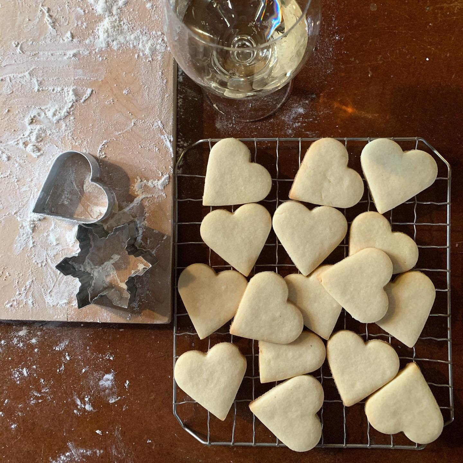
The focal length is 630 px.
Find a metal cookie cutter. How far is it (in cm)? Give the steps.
Location: (88, 278)
Edges: (63, 274), (149, 252)
Size in pixels = √((149 - 63)² + (274 - 252)²) = 89 px
Physical size ≈ 7.4 cm
Depth = focal length · physical size / size in pixels = 630 · 7.4 / 89 = 52.4 cm
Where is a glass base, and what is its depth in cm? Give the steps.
Location: (249, 104)
Edges: (214, 107), (286, 99)
Size in pixels = √((286 - 214)² + (107 - 99)²) = 72 px
Physical size ≈ 6.2 cm
Depth = focal length · physical size / size in pixels = 630 · 6.2 / 72 = 54.2 cm
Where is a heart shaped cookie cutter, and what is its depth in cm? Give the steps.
Location: (92, 179)
Edges: (41, 187), (113, 193)
Size in pixels = √((113 - 41)² + (193 - 187)²) = 72 px
Physical size ≈ 6.1 cm
Depth = focal length · physical size / size in pixels = 630 · 6.1 / 72 = 53.4 cm
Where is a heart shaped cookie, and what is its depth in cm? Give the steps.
Location: (211, 376)
Edges: (173, 372), (242, 379)
Size in pixels = √((242 - 173)² + (379 - 372)²) = 69 px
Physical size ≈ 5.8 cm
Depth = focal length · physical size / size in pixels = 630 · 5.8 / 69 = 53.0 cm
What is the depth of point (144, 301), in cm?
53.7
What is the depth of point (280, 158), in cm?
54.2
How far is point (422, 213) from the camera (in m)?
0.54
